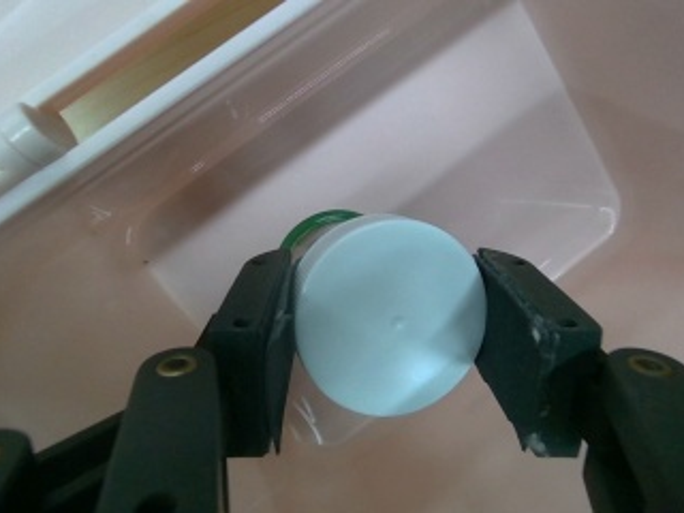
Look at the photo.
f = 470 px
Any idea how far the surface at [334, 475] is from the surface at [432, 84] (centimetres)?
19.1
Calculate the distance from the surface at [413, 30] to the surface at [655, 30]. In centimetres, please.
9.0
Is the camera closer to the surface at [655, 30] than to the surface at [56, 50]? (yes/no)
no
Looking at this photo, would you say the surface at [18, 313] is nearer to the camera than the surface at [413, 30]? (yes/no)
yes
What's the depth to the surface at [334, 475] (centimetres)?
22.9
